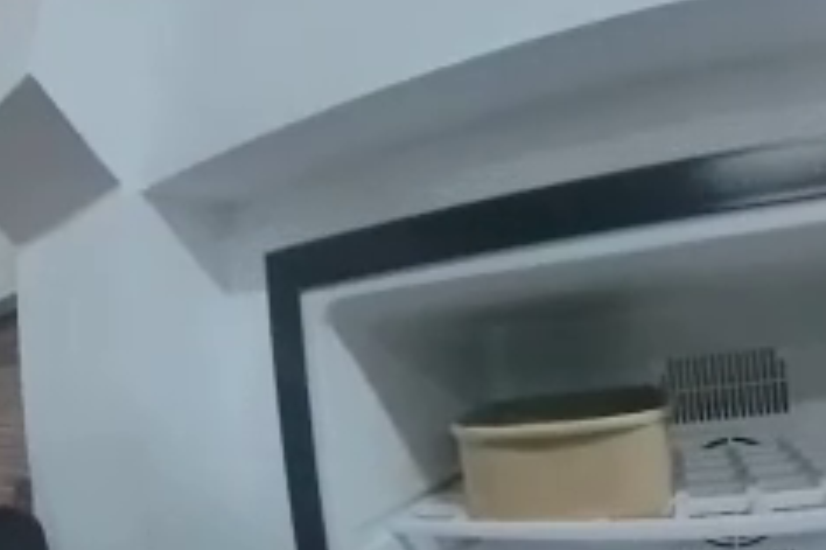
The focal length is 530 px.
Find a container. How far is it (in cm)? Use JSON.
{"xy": [586, 457], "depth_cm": 21.8}
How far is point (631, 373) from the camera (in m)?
0.38
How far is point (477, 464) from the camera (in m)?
0.24
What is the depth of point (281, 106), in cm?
60.5
